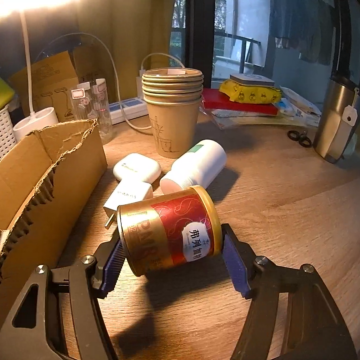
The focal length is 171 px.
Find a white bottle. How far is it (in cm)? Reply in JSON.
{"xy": [196, 166], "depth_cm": 15.9}
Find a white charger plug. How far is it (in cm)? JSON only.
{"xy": [129, 197], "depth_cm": 15.5}
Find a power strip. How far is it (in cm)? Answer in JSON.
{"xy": [127, 107], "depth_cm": 31.9}
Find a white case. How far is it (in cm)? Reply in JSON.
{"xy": [137, 167], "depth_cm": 18.7}
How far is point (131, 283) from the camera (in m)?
0.12
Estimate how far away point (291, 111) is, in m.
0.34
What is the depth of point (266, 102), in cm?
30.9
